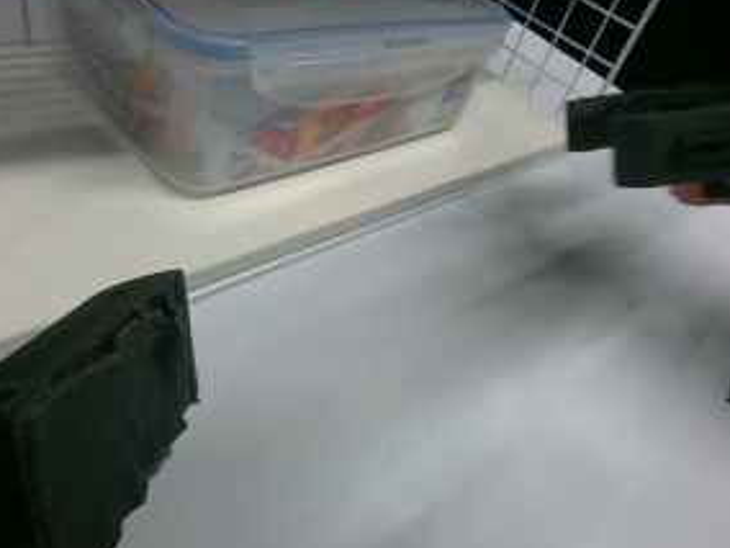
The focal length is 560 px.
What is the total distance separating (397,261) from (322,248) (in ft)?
0.114

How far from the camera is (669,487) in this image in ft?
0.668

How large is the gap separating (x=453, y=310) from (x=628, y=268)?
127mm

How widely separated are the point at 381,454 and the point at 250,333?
6.3 centimetres

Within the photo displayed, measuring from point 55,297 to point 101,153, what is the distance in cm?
7.6

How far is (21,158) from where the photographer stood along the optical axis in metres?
0.216

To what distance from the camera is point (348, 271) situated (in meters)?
0.241

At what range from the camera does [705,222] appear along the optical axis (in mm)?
373

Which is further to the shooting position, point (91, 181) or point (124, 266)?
point (91, 181)

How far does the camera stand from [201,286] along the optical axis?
0.209 meters

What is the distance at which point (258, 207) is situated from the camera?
23.3 cm

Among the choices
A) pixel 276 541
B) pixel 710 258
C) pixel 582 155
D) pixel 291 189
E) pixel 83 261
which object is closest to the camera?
pixel 276 541

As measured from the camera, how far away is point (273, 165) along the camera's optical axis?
237 millimetres

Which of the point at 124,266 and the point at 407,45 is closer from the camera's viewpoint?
the point at 124,266

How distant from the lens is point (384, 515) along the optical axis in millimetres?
169

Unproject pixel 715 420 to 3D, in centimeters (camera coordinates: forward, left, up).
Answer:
(23.6, -15.7, -6.6)

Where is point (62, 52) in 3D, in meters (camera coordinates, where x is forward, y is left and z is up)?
(0.251, 0.130, 0.095)

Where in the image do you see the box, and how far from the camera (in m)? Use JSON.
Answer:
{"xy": [278, 70], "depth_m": 0.196}
